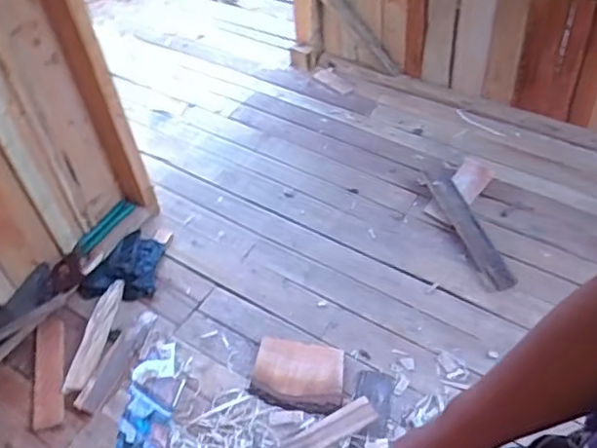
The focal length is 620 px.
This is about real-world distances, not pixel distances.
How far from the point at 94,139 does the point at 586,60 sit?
141.3 centimetres

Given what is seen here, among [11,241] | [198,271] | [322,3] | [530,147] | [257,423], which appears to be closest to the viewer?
[257,423]

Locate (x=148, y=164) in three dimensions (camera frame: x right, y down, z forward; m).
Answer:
(-0.481, -0.193, 1.983)

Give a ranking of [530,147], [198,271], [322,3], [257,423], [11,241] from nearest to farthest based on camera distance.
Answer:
[257,423] → [11,241] → [198,271] → [530,147] → [322,3]

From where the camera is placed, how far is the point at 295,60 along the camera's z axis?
224.3 cm

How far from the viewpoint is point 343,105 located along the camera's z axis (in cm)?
211.1

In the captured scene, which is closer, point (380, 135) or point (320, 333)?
point (320, 333)

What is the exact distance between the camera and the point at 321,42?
2214mm

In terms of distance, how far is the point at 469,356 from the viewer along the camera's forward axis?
4.765 feet

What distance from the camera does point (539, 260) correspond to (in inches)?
65.14

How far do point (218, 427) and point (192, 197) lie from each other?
2.467ft

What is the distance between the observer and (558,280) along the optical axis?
1.617m

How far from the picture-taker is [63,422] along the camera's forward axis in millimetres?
1435

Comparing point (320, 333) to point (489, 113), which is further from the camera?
point (489, 113)

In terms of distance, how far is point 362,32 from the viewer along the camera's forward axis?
2.121 m

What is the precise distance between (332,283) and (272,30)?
1254 millimetres

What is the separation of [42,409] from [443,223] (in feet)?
3.705

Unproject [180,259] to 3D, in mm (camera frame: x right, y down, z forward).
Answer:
(-329, 100, 1728)

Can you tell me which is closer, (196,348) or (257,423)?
(257,423)

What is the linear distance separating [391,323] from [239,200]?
0.621 m

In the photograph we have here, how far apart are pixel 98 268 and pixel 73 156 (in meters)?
0.311

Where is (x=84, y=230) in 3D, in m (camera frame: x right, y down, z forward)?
(-0.599, 0.018, 1.729)

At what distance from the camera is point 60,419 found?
4.716 ft
